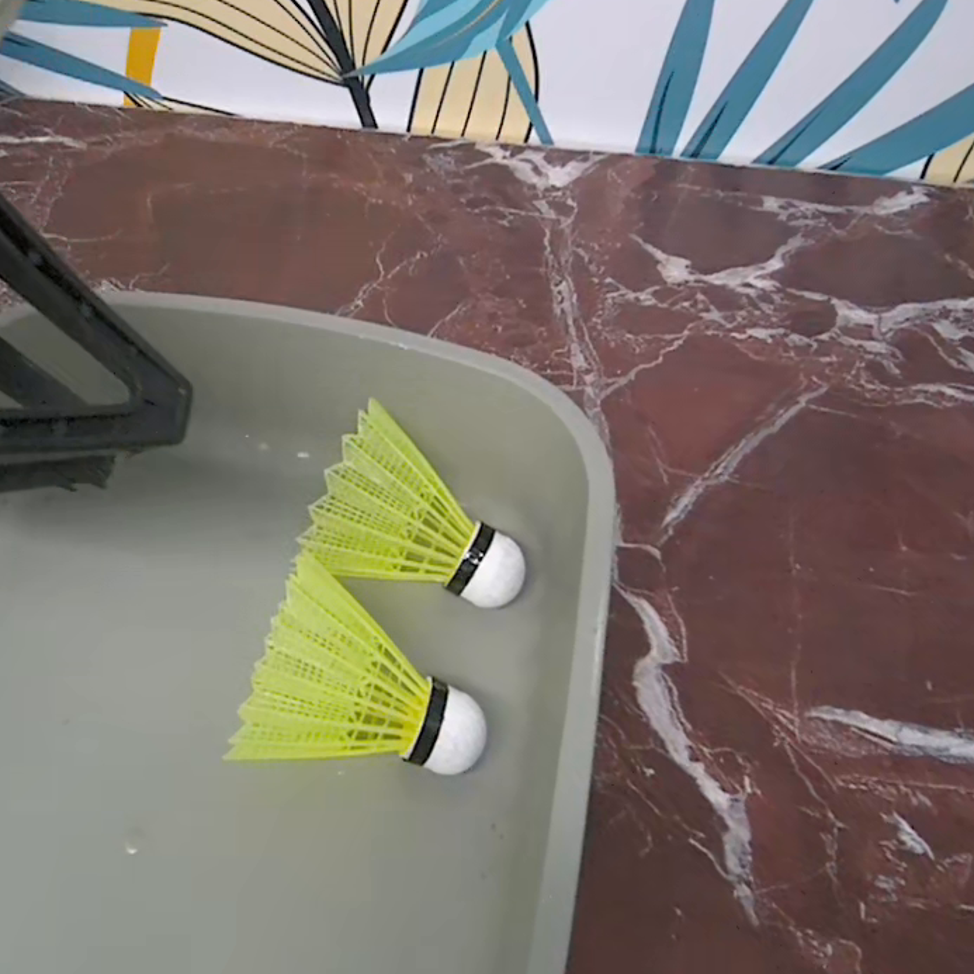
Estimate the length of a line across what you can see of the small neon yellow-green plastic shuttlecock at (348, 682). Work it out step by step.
Real size ≈ 7.5 cm
Endpoints: (263, 653), (485, 729)
Size in the image = sqrt((485 - 263)^2 + (729 - 653)^2) = 235 px
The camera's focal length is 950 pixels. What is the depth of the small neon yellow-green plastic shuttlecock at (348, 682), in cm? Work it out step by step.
Distance from the camera = focal length * real size / size in the image = 950 * 7.5 / 235 = 30.3 cm
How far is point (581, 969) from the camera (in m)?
0.276
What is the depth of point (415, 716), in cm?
29.7
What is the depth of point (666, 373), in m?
0.428
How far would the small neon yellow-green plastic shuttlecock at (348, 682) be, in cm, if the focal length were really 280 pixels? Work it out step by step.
Distance from the camera = focal length * real size / size in the image = 280 * 7.5 / 235 = 8.9 cm
